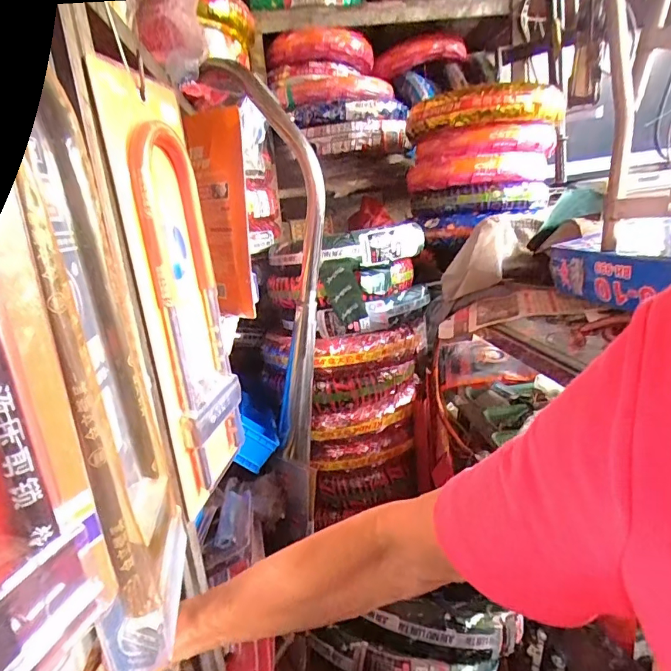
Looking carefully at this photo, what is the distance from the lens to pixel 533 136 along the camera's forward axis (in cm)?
105.7

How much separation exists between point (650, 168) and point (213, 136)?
4.587 feet

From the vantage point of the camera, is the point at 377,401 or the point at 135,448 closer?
the point at 135,448

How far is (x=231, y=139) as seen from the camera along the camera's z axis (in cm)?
61.0

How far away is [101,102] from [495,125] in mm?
862

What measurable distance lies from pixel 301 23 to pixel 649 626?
1.25 meters

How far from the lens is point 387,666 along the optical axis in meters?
0.78

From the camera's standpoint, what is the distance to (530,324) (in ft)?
2.82

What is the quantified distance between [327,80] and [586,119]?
771 millimetres

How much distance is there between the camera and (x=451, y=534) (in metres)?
0.26

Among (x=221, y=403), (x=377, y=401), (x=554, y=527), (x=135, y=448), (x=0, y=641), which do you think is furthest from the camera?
(x=377, y=401)

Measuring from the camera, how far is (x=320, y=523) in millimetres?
1184

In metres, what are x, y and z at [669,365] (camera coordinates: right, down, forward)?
(0.118, 0.010, 0.165)

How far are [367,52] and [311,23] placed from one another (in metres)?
0.14

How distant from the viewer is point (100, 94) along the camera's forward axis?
36.2 cm

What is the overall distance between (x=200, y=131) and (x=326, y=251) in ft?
1.28

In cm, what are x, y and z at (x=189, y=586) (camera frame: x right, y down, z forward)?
(-14.5, 24.9, 46.2)

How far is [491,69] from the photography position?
1.16 meters

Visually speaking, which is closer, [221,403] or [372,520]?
[372,520]

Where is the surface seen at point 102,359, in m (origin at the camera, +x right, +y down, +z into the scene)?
(-0.151, 0.015, 0.301)

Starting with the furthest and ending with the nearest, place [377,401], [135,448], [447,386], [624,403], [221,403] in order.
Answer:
[447,386] > [377,401] > [221,403] > [135,448] > [624,403]

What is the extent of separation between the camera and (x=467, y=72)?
3.785 feet

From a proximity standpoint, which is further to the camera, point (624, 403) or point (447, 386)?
point (447, 386)
